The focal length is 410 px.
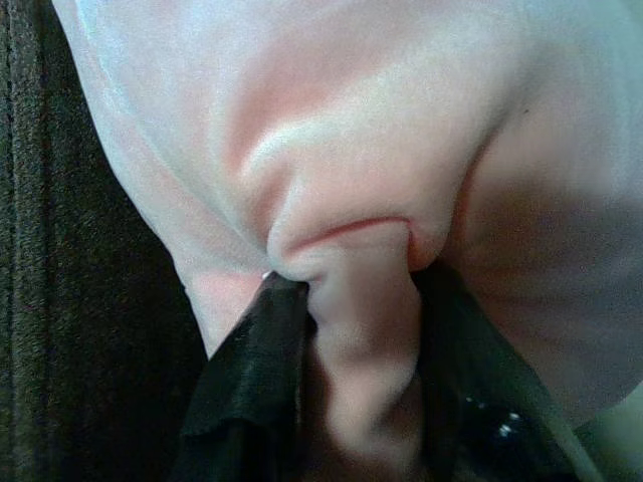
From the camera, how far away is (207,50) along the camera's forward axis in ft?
0.227

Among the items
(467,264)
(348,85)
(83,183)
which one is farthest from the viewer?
(83,183)

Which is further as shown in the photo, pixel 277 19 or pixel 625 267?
pixel 625 267

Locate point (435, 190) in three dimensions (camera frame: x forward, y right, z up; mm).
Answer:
(64, 18, 8)

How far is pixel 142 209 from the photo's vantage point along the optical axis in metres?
0.116

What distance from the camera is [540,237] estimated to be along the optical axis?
8.4 centimetres

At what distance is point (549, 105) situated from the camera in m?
0.072

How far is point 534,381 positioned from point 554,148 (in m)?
0.042

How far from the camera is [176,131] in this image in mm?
78

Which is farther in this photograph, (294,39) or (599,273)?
(599,273)

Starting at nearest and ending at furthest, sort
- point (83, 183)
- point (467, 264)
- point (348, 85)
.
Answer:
point (348, 85) < point (467, 264) < point (83, 183)

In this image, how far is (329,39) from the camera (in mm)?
64

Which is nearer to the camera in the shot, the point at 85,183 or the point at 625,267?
the point at 625,267

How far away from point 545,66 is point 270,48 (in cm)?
4.6

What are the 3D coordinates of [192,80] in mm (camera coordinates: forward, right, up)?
(72, -23, 28)

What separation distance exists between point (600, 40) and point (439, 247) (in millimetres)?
48

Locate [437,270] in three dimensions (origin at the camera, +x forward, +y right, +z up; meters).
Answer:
(0.076, 0.021, -0.006)

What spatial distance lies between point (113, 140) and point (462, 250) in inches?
3.67

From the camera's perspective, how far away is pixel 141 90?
0.270 ft

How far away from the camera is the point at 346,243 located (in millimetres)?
66

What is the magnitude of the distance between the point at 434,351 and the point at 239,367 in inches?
1.20

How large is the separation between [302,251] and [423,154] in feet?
0.080

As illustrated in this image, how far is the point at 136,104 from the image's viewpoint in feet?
0.285
